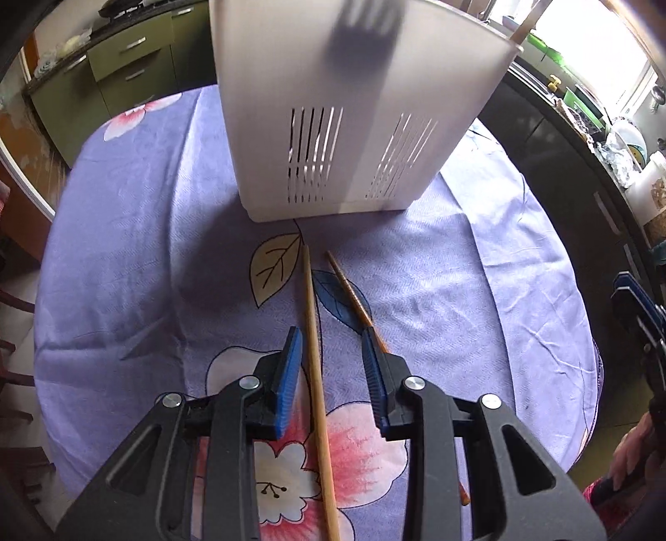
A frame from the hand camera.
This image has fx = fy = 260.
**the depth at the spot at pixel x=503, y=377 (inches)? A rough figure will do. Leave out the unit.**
6

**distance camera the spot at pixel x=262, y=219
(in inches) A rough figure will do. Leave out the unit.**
7

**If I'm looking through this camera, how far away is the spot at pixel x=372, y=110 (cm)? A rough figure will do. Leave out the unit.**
10

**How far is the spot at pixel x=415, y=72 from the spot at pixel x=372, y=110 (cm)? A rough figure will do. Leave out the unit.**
3

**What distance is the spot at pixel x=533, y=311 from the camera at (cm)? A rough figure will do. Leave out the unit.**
19

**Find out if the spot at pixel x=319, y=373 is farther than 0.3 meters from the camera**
nope

